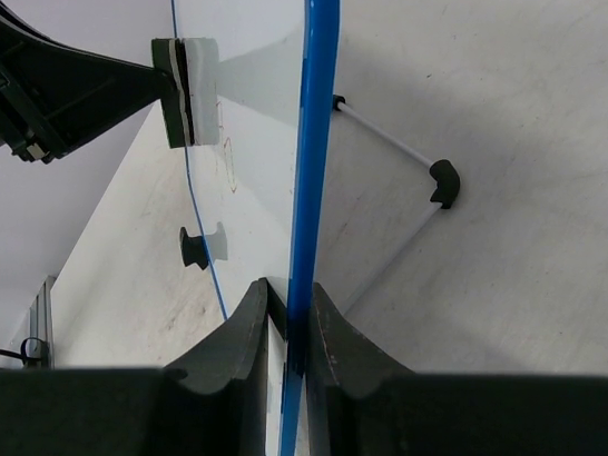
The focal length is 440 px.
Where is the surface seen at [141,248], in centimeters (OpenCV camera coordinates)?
(-18.9, 2.4, 50.0)

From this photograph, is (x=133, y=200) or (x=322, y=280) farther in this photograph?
(x=133, y=200)

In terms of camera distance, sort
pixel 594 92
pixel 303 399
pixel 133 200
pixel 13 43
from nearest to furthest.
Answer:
1. pixel 303 399
2. pixel 594 92
3. pixel 13 43
4. pixel 133 200

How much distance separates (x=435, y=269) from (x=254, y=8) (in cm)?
13.8

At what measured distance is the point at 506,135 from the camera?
8.16 inches

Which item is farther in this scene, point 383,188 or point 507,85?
point 383,188

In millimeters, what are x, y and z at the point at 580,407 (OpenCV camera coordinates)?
(21, 13, 32)

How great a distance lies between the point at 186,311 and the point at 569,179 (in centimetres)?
29.2

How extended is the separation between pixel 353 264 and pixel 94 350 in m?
0.38

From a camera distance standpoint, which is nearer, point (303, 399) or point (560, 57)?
point (303, 399)

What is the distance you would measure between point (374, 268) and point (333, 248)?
0.04m

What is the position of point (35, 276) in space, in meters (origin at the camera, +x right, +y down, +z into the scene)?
(-0.503, 0.091, 0.789)

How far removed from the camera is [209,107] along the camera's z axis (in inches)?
8.69

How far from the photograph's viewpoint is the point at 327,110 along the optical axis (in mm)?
90

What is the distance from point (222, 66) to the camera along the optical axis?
0.18m

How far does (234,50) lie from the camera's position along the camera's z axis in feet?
0.50

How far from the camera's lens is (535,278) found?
17.1cm

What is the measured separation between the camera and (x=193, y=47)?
25.5 cm

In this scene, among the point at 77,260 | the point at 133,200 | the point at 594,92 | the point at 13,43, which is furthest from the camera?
the point at 77,260

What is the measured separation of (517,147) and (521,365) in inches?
3.83

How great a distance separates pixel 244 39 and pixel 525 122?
0.14 m

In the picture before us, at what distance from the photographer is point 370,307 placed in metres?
0.22

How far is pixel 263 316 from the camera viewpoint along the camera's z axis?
10.8 cm
